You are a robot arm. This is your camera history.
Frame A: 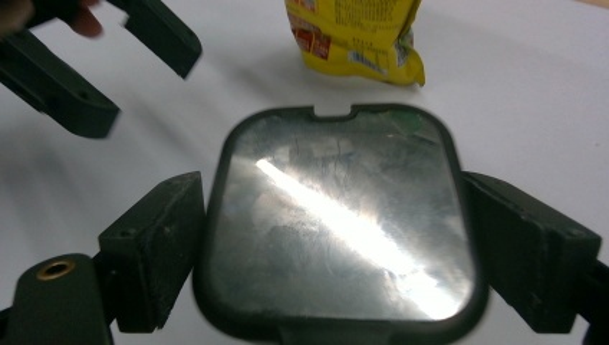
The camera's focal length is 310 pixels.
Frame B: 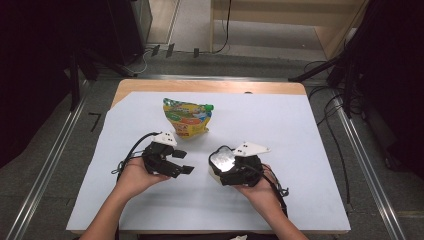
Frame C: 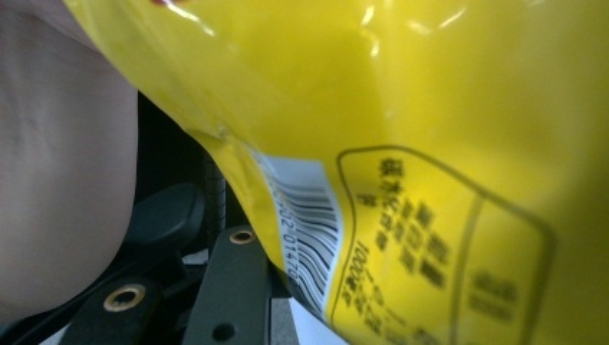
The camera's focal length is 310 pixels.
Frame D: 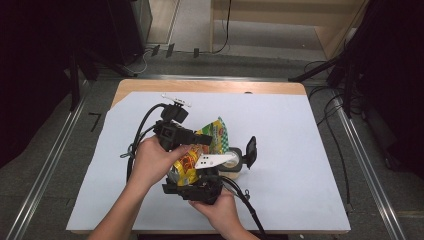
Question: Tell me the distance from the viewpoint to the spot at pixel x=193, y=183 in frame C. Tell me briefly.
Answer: Around 315 mm.

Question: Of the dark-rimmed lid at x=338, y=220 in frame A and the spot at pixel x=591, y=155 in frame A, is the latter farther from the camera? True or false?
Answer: true

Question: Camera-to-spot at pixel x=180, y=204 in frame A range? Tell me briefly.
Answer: Depth: 74 mm.

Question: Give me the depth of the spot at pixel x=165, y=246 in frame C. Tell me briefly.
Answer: Approximately 260 mm.

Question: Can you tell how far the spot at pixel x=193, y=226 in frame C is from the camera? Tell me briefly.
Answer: Somewhere near 271 mm.

